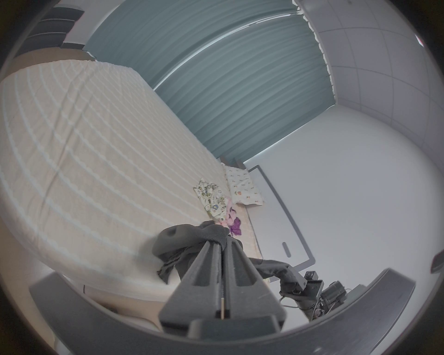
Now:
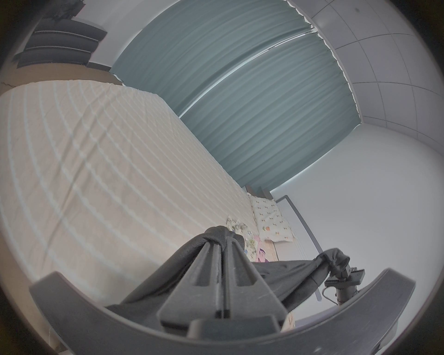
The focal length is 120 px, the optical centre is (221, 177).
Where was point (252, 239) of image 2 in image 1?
[222, 196]
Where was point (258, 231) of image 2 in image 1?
[230, 195]
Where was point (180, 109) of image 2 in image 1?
[155, 81]
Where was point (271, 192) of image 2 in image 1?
[244, 163]
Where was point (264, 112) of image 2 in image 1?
[238, 86]
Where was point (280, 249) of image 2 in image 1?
[251, 212]
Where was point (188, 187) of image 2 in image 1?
[163, 151]
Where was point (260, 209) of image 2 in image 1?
[233, 177]
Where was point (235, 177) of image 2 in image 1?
[210, 148]
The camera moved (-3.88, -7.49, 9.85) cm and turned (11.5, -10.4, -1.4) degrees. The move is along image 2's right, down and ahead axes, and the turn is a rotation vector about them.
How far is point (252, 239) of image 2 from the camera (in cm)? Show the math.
Match in image 1: (222, 196)
Lens distortion: too large to triangulate
Depth ≈ 65.0 cm
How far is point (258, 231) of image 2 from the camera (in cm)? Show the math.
Match in image 1: (230, 195)
Lens distortion: too large to triangulate
Depth ≈ 109.6 cm
